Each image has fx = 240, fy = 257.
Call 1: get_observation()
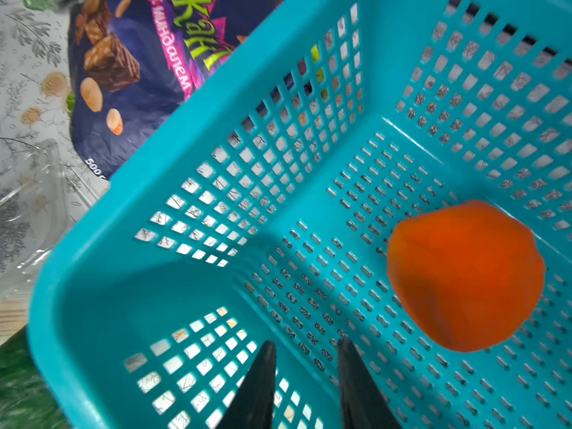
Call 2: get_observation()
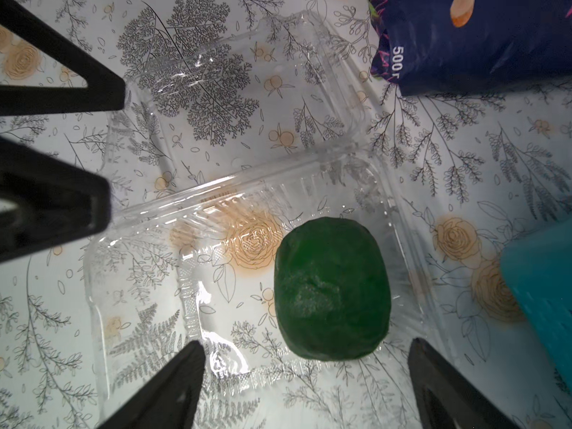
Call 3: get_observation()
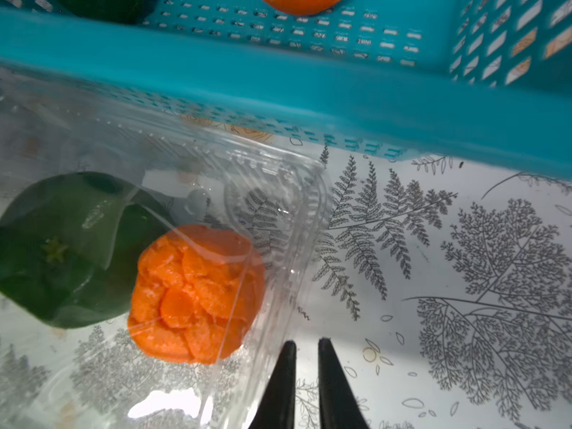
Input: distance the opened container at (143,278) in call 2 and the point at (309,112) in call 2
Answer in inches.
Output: ~6.9 inches.
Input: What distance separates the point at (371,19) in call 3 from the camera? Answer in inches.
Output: ~6.1 inches.
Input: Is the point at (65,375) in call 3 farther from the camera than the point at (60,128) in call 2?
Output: Nope.
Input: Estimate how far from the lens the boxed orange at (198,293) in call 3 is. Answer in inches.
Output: ~4.6 inches.
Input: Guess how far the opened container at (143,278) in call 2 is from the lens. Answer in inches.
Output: ~7.5 inches.
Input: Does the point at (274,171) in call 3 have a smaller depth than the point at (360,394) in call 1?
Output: Nope.
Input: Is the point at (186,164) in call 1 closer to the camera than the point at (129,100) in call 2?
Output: Yep.
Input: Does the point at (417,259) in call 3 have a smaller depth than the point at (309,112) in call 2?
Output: Yep.
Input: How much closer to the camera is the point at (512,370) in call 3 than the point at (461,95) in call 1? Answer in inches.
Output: 1.1 inches.
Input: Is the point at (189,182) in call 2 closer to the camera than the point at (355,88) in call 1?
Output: Nope.
